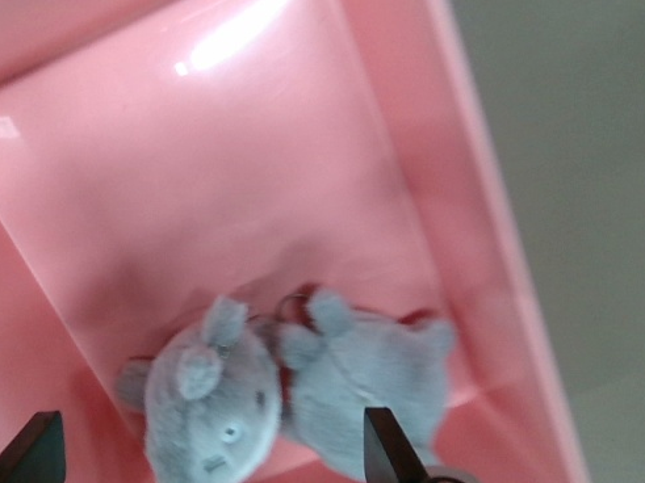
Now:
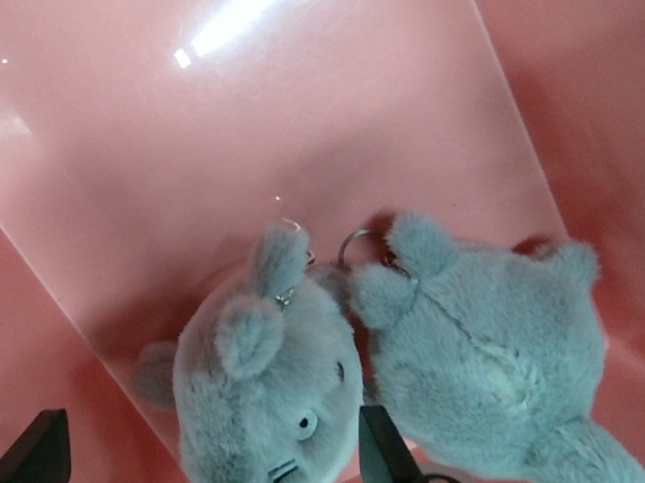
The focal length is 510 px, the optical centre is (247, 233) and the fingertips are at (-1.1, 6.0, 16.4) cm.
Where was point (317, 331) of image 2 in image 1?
[246, 370]
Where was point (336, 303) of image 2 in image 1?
[266, 349]
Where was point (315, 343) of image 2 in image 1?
[244, 379]
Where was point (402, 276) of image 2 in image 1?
[315, 334]
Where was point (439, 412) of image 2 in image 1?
[328, 432]
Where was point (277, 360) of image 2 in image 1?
[217, 389]
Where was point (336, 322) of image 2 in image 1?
[263, 363]
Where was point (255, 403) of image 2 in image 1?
[199, 416]
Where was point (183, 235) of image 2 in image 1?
[163, 284]
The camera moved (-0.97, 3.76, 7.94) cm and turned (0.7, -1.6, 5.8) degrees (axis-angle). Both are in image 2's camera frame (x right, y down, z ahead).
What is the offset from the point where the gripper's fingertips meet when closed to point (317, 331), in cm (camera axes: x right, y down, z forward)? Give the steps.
In image 1: (246, 370)
Lens distortion: small
Without the rotation = (246, 370) rotated by (-0.7, 1.6, -5.8) degrees = (274, 375)
Disparity in y = 375 - 331 = 44 px
Pixels from centre = 375 - 233 = 142 px
Depth = (focal length * move down - pixels from centre * move ahead) / disparity = (510 * 3.76 - 142 * 7.94) / 44 = (1917.6 - 1127.48) / 44 = 790.12 / 44 = 18.0 cm
Right of the camera = (x - centre x) * depth / focal length = (317 - 247) * 18.0 / 510 = 2.5 cm
Down from the camera = (y - centre y) * depth / focal length = (331 - 233) * 18.0 / 510 = 3.5 cm
From the fingertips = (right, down, depth) - fingertips = (2.5, 3.5, 18.0) - (-1.1, 6.0, 16.4) = (3.6, -2.5, 1.6) cm
Is that point where the fingertips would close? no
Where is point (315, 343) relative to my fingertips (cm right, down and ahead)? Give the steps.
In image 1: (244, 379)
Lens distortion: small
Without the rotation = (244, 379) rotated by (-0.7, 1.6, -5.8) degrees = (273, 385)
Disparity in x = 273 - 315 = -42 px
Pixels from centre = 273 - 247 = 26 px
Depth = (focal length * move right - pixels from centre * move ahead) / disparity = (510 * (-0.97) - 26 * 7.94) / (-42) = (-494.7 - 206.44) / (-42) = -701.14 / (-42) = 16.7 cm
Right of the camera = (x - centre x) * depth / focal length = (315 - 247) * 16.7 / 510 = 2.2 cm
Down from the camera = (y - centre y) * depth / focal length = (343 - 233) * 16.7 / 510 = 3.6 cm
From the fingertips = (right, down, depth) - fingertips = (2.2, 3.6, 16.7) - (-1.1, 6.0, 16.4) = (3.3, -2.4, 0.3) cm
Is that point where the fingertips would close? no
